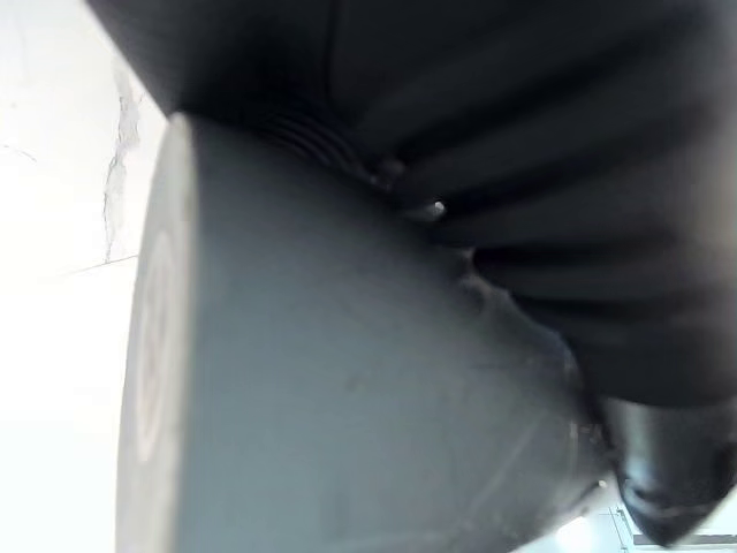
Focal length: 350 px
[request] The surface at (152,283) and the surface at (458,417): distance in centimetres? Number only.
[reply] 6.4
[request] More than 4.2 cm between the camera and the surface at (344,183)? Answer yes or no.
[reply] Yes
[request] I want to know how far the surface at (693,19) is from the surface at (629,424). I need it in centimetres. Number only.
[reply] 7.4
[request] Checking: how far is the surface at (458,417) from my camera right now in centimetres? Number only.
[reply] 6.7
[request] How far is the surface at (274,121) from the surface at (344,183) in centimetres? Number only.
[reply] 1.7
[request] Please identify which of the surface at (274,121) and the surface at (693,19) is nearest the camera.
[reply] surface at (693,19)
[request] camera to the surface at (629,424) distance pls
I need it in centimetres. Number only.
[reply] 7.7
